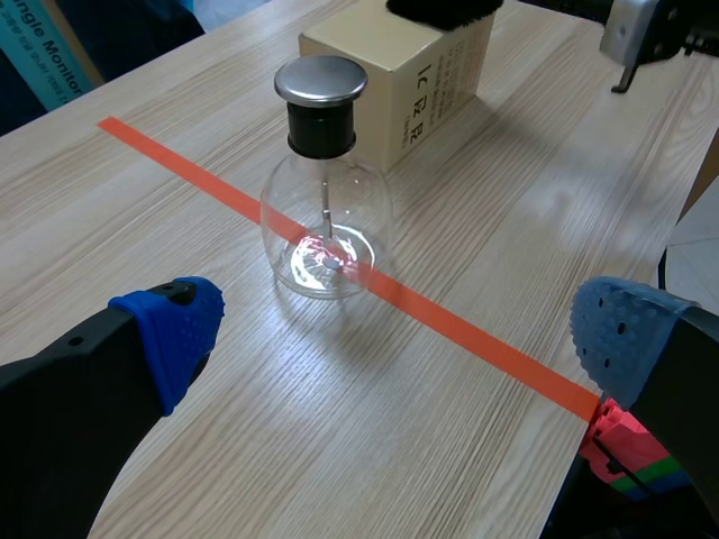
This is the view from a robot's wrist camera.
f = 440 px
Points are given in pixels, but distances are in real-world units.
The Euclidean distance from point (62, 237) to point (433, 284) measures thirty-one centimetres.
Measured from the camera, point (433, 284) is thirty-four centimetres away.
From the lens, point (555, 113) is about forty-seven centimetres away.
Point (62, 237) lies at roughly thirty-six centimetres from the camera.
